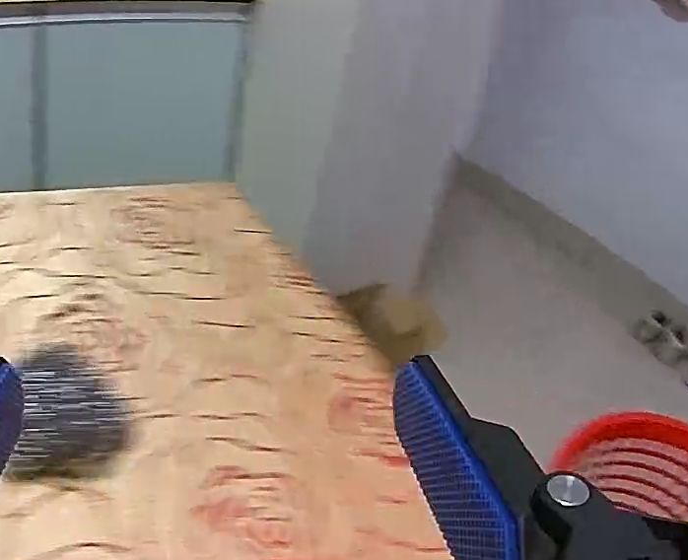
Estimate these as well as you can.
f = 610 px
How far into the scene is pixel (x=135, y=524), counting from the camera in centimetres? Just the number. -> 23.8
Camera-to-pixel (x=472, y=340) range in centimetres? Just the number. -> 160.5
From where this photo was taken, how far away is pixel (x=43, y=344) in centimetres? Just the number. -> 30.9
